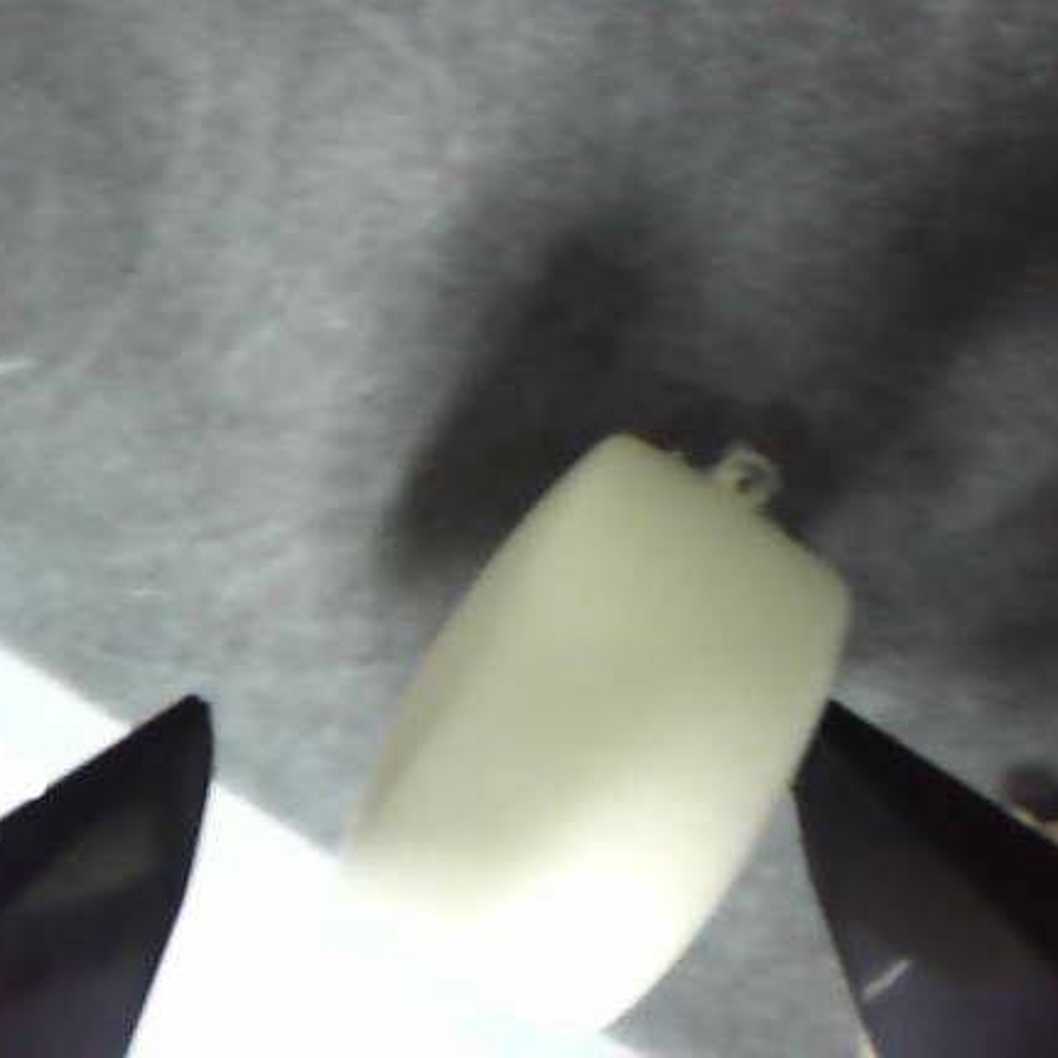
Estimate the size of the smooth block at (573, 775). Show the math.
True span ~ 5.5 cm
Opposite edges: (447, 974), (749, 499)
Span in pixels = sqrt((749 - 447)**2 + (974 - 499)**2) = 563 px
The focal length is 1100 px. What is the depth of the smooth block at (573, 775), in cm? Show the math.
Depth = focal length * true span / span in pixels = 1100 * 5.5 / 563 = 10.7 cm
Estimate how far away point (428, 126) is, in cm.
11.9
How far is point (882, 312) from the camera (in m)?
0.116
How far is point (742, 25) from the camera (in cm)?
10.9
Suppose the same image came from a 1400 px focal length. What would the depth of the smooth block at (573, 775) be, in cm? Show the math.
Depth = focal length * true span / span in pixels = 1400 * 5.5 / 563 = 13.7 cm
